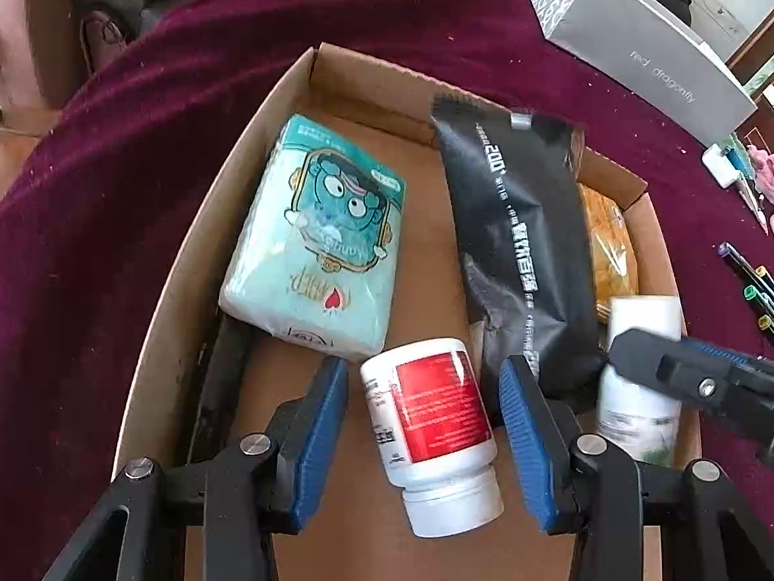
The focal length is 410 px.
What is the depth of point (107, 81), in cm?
14.0
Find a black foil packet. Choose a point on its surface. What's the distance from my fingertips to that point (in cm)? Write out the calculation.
Where the fingertips would meet: at (419, 371), depth ≈ 13.1 cm
Black foil packet: at (511, 169), depth ≈ 13.9 cm
Ahead = object depth − fingertip depth = 13.9 − 13.1 = 0.8 cm
Right of the fingertips ≈ 3.3 cm
Down from the fingertips ≈ -6.9 cm
Total distance = √(ahead² + right² + down²) = √(0.8² + 3.3² + (-6.9)²) = 7.7 cm
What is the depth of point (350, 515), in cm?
11.0
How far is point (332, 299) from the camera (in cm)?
11.7
